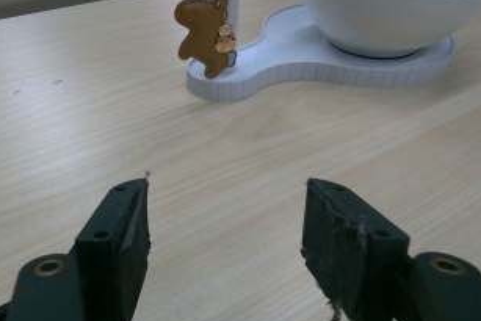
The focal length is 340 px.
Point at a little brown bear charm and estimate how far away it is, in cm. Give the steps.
Location: (201, 11)
Endpoints: (185, 38), (231, 33)
Apparent size = √((231 - 185)² + (38 - 33)²) = 46 px
Real size ≈ 3.2 cm
Distance = focal length × real size / apparent size = 340 × 3.2 / 46 = 23.7 cm
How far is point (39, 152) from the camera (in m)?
0.218
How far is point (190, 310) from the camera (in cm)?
14.2
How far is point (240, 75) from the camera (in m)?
0.260
